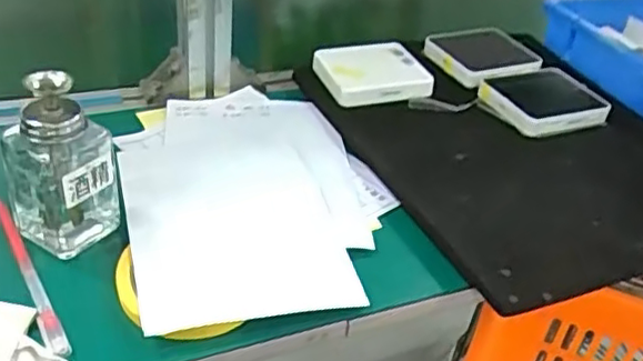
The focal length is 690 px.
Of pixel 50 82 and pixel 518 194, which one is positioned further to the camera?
pixel 518 194

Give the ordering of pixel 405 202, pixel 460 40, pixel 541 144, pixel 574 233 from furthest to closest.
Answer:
pixel 460 40, pixel 541 144, pixel 405 202, pixel 574 233

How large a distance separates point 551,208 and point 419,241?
10.7cm

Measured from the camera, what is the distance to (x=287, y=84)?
0.679 m

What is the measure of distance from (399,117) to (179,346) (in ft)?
1.006

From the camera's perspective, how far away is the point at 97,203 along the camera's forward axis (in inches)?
18.92

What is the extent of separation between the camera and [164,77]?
64.3cm

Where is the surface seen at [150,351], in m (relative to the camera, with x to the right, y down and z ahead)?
(-0.100, 0.100, 0.402)

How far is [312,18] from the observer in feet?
3.537

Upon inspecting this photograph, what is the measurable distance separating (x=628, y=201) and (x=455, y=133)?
149 mm

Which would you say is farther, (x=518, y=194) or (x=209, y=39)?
(x=209, y=39)

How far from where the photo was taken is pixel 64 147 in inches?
17.01

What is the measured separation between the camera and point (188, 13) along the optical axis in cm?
57.7

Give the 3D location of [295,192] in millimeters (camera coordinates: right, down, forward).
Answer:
(-20, 10, 537)

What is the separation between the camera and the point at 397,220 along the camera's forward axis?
530 mm

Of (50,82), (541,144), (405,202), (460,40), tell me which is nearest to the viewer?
(50,82)

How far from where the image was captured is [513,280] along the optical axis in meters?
0.453

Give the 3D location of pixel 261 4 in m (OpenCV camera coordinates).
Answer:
(-0.085, -0.249, 0.976)

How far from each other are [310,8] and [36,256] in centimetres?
68.1

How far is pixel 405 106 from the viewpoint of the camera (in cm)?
63.7

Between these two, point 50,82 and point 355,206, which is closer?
point 50,82

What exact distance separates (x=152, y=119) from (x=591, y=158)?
391 mm

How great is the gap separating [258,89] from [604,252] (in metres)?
0.347
